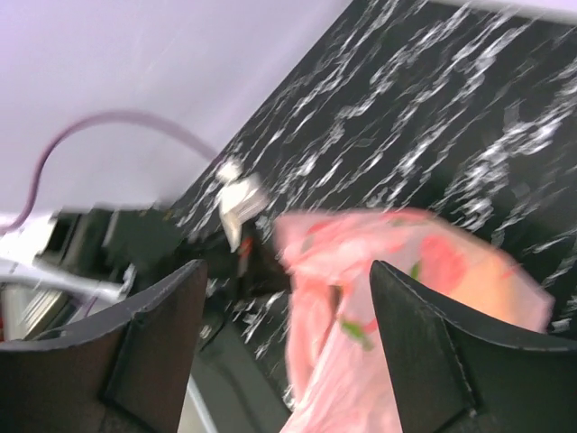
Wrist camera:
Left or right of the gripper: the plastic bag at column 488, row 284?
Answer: Right.
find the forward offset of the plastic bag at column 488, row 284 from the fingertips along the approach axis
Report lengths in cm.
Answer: 10.7 cm.
